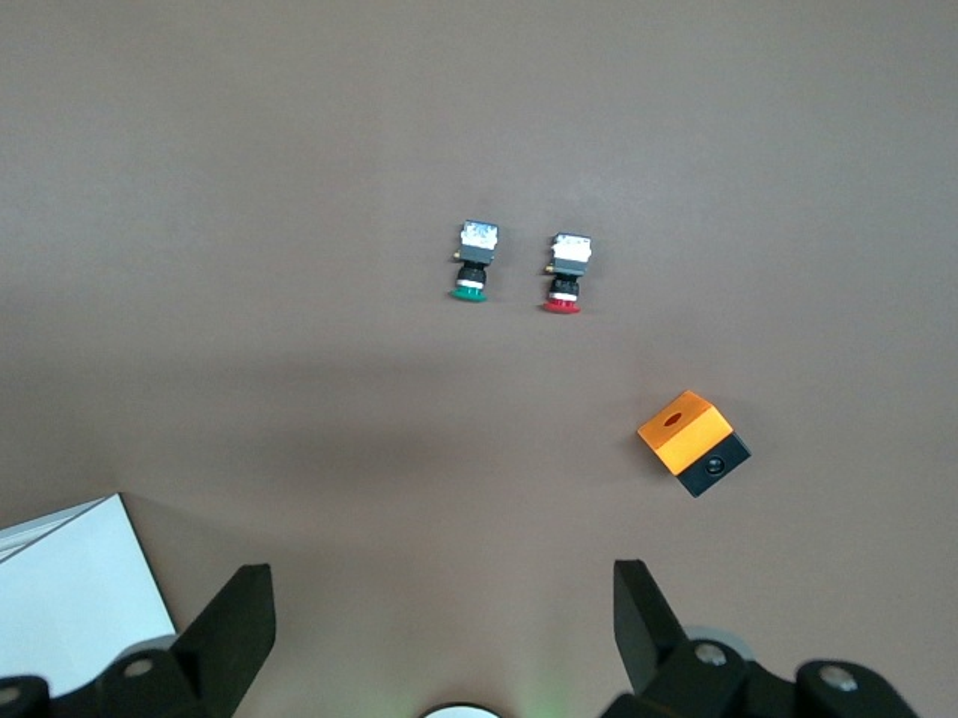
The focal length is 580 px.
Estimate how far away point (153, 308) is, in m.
0.622
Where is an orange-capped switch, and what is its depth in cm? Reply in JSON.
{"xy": [693, 440], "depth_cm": 56.2}
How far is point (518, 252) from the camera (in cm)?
60.7
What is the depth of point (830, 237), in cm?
59.7
